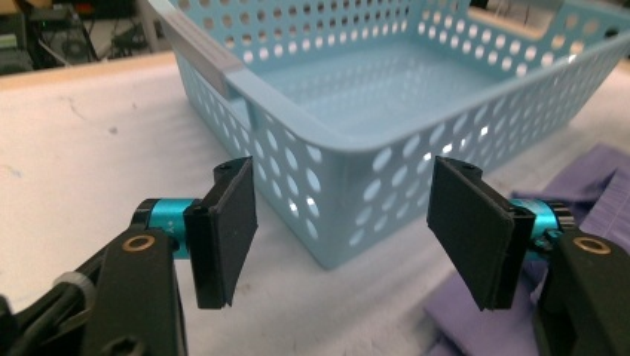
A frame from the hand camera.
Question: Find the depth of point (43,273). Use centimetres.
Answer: 14.7 cm

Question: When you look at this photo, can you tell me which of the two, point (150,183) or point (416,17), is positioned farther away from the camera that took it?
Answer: point (416,17)

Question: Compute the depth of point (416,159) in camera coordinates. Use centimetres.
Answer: 12.4 cm

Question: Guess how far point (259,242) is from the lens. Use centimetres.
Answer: 16.8 cm

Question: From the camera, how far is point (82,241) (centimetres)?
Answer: 16.1 cm

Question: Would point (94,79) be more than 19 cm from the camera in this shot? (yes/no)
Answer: yes

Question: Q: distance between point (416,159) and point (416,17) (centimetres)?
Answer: 30.0 cm

